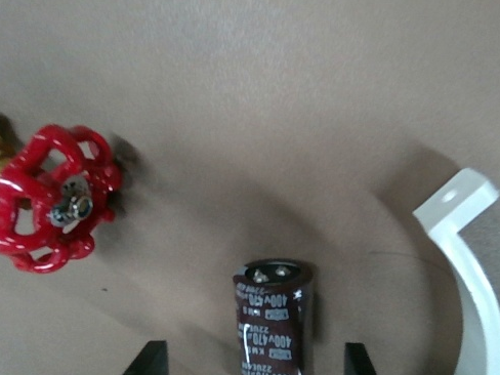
Input: If the red-handled brass valve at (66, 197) were moved halfway toward the capacitor, would it then be left of the capacitor in the camera's view?
Options: no | yes
Output: yes
Input: Imagine a barrier running down the left edge of the frame. Which would be nearer to it sideways, the white curved bracket or the red-handled brass valve?
Options: the red-handled brass valve | the white curved bracket
Output: the red-handled brass valve
Input: If you cut the photo vertically between the white curved bracket and the capacitor, would the capacitor be on the right-hand piece?
Options: yes | no
Output: no
